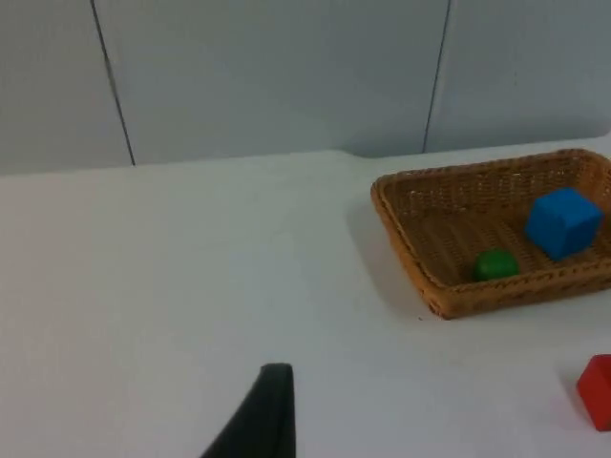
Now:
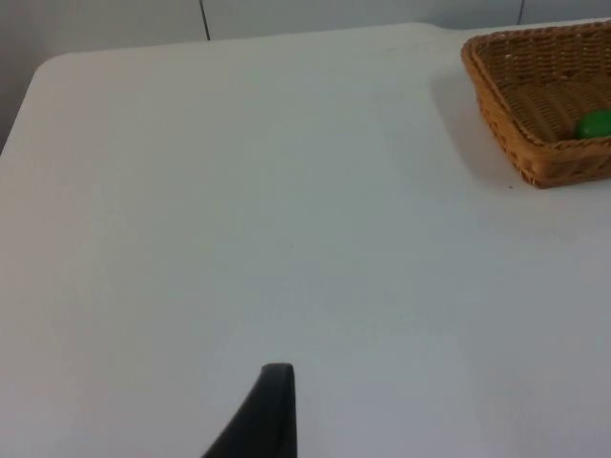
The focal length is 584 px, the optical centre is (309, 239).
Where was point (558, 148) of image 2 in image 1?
[457, 291]
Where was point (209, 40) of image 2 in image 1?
[133, 165]
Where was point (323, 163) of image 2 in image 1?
[245, 296]
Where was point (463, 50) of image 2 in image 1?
[372, 189]
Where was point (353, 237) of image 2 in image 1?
hidden
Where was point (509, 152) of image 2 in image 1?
[417, 286]
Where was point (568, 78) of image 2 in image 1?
[467, 210]
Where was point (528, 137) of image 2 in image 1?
[431, 280]
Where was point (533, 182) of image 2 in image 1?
[439, 314]
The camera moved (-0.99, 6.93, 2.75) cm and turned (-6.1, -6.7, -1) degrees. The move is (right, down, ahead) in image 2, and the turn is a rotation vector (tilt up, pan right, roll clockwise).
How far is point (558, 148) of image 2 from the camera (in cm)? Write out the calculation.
Match in image 1: (457, 291)
Lens distortion: small
Corrected for the turn = (457, 291) rotated by (6.1, 6.7, 1) degrees = (531, 233)
Disparity in y = 233 - 148 = 85 px
Pixels from centre = 233 - 239 = -6 px
Depth = (focal length * move down - pixels from centre * move ahead) / disparity = (584 * 6.93 - (-6) * 2.75) / 85 = (4047.12 - (-16.5)) / 85 = 4063.62 / 85 = 47.8 cm
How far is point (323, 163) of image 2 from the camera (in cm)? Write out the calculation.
Match in image 1: (245, 296)
Lens distortion: small
Corrected for the turn = (245, 296) rotated by (6.1, 6.7, 1) degrees = (313, 233)
Disparity in y = 233 - 163 = 70 px
Pixels from centre = 233 - 239 = -6 px
Depth = (focal length * move down - pixels from centre * move ahead) / disparity = (584 * 6.93 - (-6) * 2.75) / 70 = (4047.12 - (-16.5)) / 70 = 4063.62 / 70 = 58.1 cm
